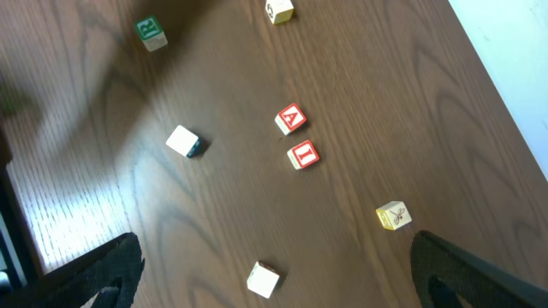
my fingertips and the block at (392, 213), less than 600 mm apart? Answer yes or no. yes
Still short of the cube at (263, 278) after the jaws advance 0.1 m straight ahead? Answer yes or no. yes
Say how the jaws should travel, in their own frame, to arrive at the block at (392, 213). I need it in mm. 166 mm to the right, 165 mm down, 244 mm forward
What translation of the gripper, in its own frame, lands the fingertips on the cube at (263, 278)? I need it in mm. 11 mm to the left, 217 mm down, 179 mm forward
